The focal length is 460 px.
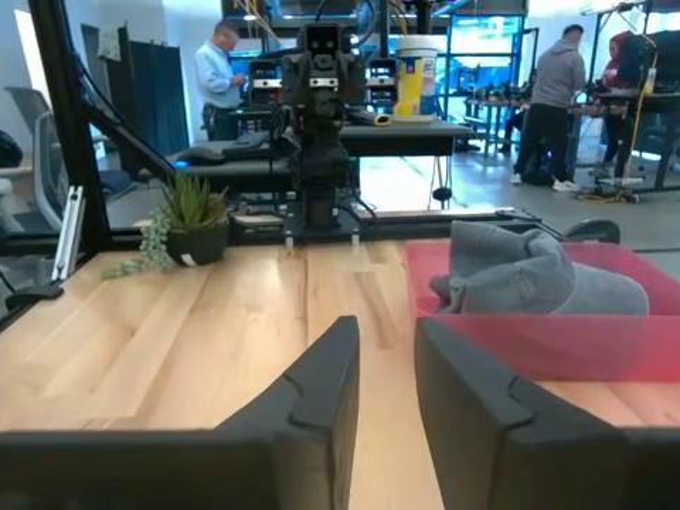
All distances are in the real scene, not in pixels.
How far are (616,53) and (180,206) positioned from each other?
4346 millimetres

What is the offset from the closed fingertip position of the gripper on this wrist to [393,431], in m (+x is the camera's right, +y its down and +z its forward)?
(0.028, 0.115, 0.238)

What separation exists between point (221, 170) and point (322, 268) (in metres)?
0.55

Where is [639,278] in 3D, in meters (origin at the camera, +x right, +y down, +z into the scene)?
(0.326, 0.025, 0.490)

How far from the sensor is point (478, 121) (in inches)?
185.98

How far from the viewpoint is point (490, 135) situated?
470.7cm

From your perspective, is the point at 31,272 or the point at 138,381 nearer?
the point at 138,381

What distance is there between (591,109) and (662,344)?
4146mm

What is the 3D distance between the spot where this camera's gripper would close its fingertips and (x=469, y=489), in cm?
4.1

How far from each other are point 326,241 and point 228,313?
10.24 inches

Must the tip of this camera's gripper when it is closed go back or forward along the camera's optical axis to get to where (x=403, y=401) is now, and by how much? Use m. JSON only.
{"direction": "forward", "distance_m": 0.270}

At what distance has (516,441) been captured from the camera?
0.06 m

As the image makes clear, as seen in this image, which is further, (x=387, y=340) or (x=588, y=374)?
(x=387, y=340)

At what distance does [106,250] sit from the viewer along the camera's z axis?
753 millimetres

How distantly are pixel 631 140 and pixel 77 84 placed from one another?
4463 millimetres

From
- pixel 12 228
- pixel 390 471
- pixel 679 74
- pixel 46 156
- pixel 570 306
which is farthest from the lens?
pixel 679 74

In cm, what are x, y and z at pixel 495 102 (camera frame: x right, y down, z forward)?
(149.2, -146.4, 438.7)

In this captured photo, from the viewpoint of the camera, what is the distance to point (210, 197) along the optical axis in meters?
0.66

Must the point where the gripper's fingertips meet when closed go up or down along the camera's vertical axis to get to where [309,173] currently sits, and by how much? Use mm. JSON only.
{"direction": "up", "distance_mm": 146}

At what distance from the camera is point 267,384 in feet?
1.34

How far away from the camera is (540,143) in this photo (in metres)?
4.14

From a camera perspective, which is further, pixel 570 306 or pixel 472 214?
pixel 472 214

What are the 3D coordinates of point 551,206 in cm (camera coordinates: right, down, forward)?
(173.1, -39.9, 371.7)

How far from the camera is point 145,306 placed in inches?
21.92

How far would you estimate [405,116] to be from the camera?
1217mm

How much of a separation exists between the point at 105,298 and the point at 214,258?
0.15m

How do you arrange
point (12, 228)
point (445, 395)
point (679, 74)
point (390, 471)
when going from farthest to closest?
point (679, 74) → point (12, 228) → point (390, 471) → point (445, 395)
